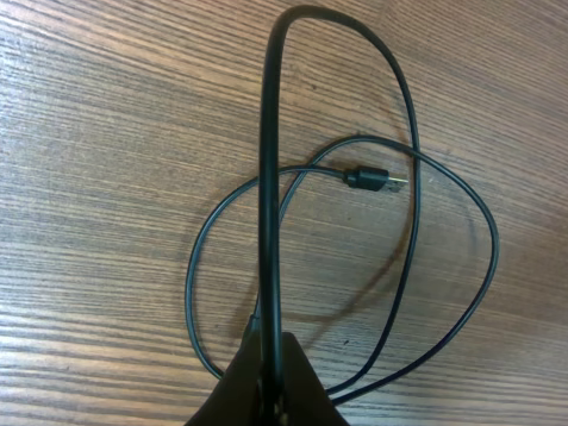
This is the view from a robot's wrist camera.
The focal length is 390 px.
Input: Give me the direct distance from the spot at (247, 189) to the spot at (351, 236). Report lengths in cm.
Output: Around 6.7 cm.
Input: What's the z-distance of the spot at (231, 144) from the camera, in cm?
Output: Its depth is about 18.9 cm.
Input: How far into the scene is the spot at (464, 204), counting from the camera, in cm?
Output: The camera is 24.0 cm from the spot at (464, 204).
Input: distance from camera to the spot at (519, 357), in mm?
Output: It's roughly 285 mm from the lens.
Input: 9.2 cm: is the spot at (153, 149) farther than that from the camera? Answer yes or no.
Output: Yes.
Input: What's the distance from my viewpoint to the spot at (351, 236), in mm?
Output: Somewhere near 221 mm.
